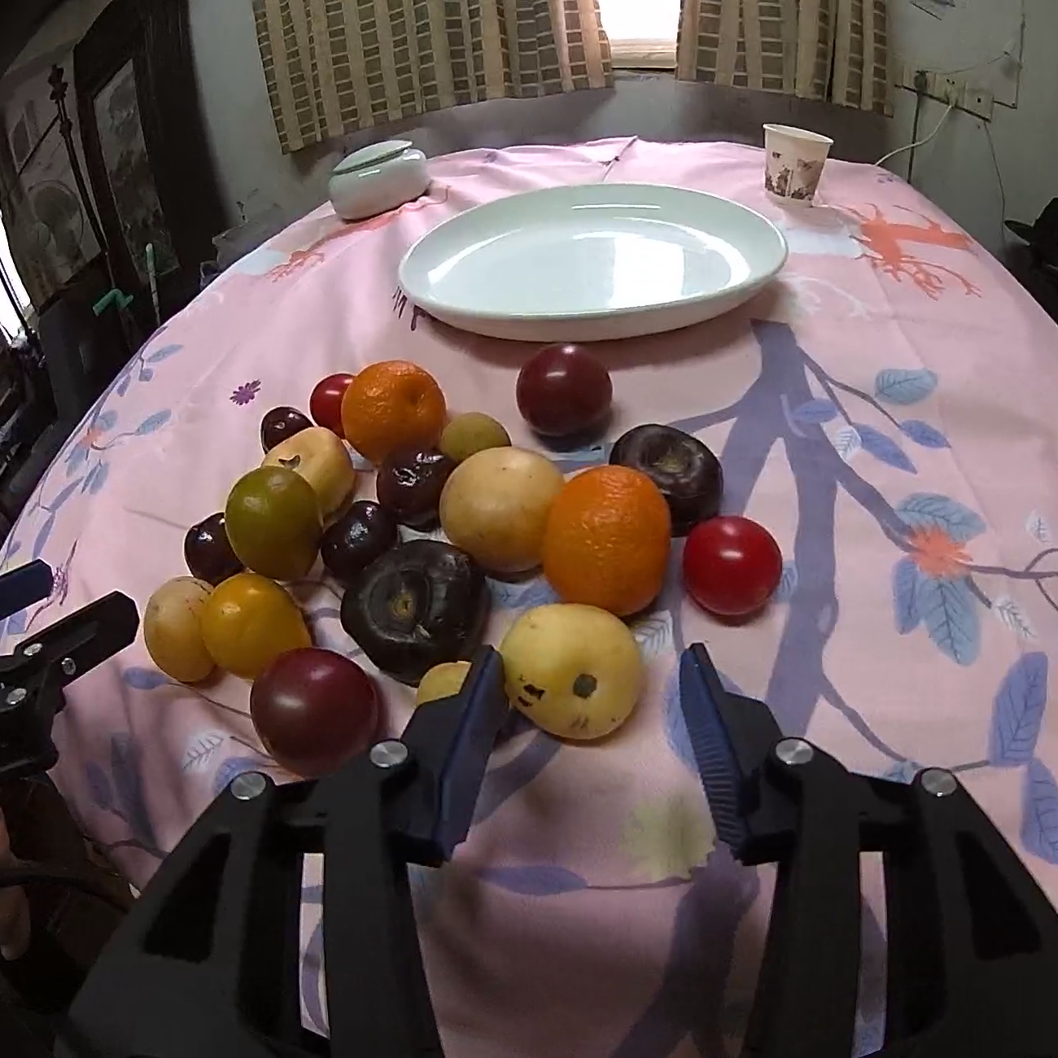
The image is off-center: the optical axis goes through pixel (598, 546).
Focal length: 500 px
Roughly where is the paper cup relative to the camera, in centimeters? Use x right, y up, z backward for the axes and give x, y, z.
19.8, 37.1, -35.4

